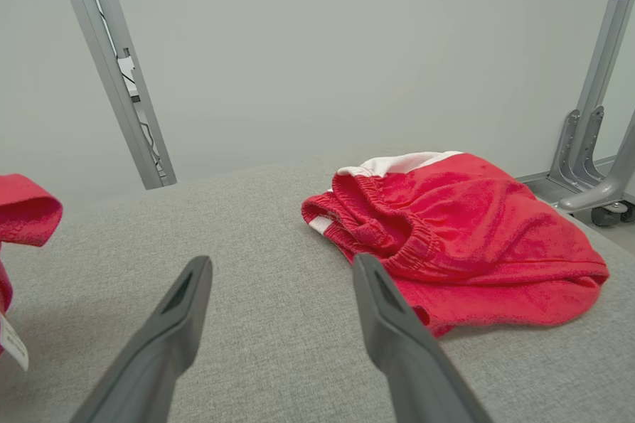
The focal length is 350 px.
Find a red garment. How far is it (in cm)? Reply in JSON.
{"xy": [491, 261], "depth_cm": 20.8}
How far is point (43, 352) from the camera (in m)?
0.221
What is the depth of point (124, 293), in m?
0.257
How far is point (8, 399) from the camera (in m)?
0.195
